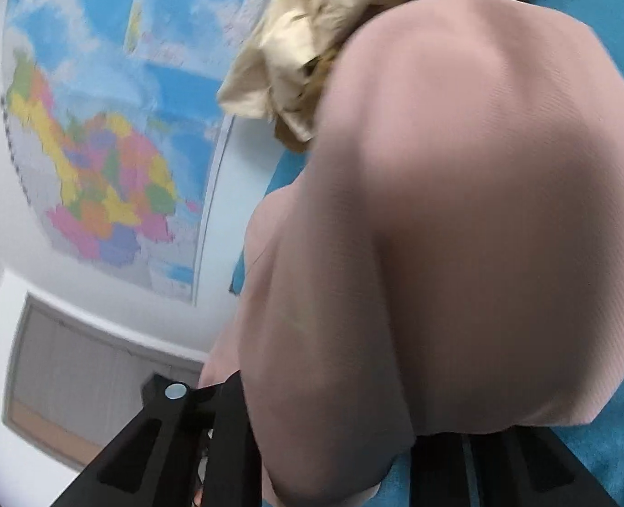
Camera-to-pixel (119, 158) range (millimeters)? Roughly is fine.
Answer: 407 millimeters
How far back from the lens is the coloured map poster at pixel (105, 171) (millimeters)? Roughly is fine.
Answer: 432 millimeters
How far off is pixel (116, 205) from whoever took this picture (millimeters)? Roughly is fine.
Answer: 514 millimeters
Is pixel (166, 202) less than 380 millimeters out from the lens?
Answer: no
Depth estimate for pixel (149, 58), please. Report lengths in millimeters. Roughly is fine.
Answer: 264 millimeters
